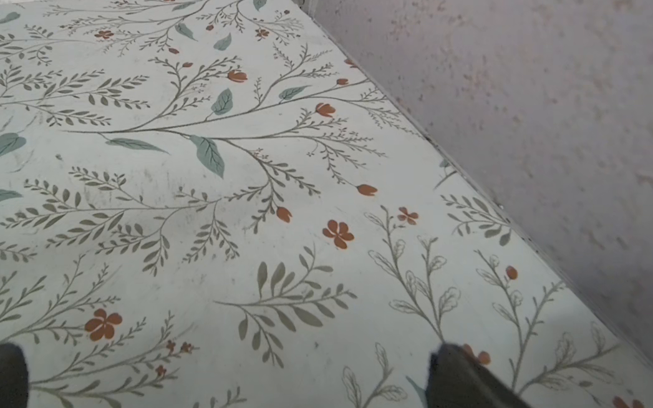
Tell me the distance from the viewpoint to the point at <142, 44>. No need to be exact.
0.32 meters.
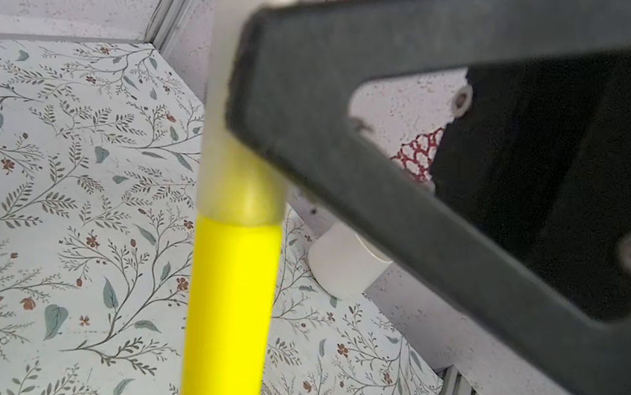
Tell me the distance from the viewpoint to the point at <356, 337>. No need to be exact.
0.62 meters.
